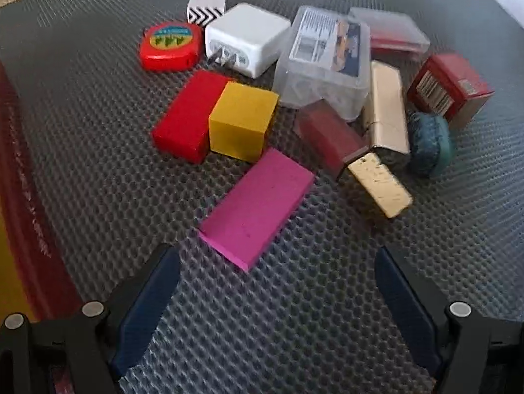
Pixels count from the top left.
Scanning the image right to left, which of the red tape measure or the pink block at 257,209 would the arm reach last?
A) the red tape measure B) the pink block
A)
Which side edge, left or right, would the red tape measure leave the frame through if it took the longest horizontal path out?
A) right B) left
A)
